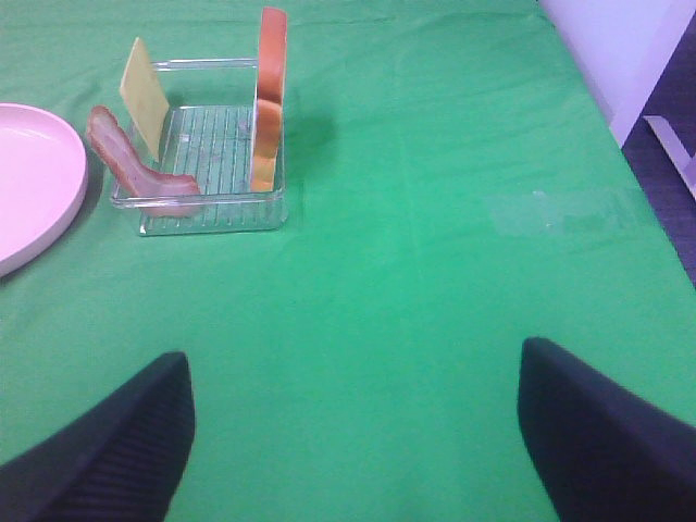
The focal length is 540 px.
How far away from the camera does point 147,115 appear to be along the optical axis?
1.637ft

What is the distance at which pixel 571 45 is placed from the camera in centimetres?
68.7

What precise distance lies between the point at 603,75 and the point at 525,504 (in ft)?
1.675

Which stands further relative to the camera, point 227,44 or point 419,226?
point 227,44

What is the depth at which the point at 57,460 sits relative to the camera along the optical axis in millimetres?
76

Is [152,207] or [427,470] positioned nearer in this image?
[427,470]

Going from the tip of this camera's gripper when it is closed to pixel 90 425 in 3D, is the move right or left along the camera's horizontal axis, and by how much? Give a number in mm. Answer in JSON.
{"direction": "left", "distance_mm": 40}

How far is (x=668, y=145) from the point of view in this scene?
1581 mm

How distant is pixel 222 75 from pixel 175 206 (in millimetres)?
227

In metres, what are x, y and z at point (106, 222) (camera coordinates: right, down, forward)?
(-0.203, -0.016, 0.460)

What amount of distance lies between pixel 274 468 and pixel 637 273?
31.5 centimetres

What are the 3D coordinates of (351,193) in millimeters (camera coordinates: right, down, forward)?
(4, -44, 488)

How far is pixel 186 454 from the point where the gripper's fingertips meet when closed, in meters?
0.037

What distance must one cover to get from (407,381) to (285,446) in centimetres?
9.2

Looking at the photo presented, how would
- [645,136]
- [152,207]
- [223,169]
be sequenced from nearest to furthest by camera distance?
[152,207] < [223,169] < [645,136]

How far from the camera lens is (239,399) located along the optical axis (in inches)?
14.33

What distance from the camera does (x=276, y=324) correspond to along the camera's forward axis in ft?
1.314

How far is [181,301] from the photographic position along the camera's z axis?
412 millimetres

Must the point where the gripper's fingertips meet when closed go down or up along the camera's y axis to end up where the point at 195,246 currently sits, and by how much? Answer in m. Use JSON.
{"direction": "up", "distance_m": 0.028}

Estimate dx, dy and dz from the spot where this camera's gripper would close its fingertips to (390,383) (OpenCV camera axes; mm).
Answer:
(29, 66, 252)

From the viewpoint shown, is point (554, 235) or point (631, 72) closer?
point (554, 235)

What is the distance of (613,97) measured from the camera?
0.632 meters

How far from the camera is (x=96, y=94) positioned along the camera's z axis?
0.571 metres

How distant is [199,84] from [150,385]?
0.540 meters

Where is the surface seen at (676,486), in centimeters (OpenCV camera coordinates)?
(4.1, 3.0, 6.8)

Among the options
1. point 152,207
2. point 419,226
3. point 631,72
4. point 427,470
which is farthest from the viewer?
point 631,72

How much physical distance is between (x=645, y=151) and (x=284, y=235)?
1497 millimetres
